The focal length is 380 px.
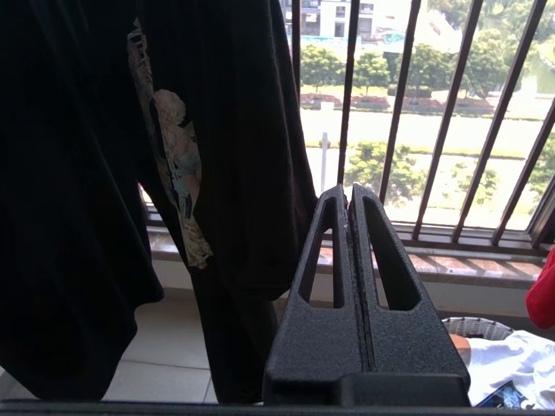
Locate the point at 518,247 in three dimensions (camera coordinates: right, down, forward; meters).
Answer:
(0.785, 0.128, 1.149)

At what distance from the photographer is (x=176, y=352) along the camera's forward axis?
132.6 centimetres

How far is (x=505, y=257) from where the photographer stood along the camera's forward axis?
3.832 ft

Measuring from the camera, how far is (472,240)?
1170mm

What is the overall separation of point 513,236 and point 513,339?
0.446 meters

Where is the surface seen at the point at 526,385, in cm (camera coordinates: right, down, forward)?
(55.4, 39.7, 77.3)

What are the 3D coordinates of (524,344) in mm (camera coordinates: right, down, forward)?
(594, 329, 841)

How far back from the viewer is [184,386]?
4.047 ft

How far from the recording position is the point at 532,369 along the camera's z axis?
795 millimetres

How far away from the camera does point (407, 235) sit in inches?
46.83

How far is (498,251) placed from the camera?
1162mm

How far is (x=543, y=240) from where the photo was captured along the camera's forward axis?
3.696 feet

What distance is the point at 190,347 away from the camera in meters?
1.339
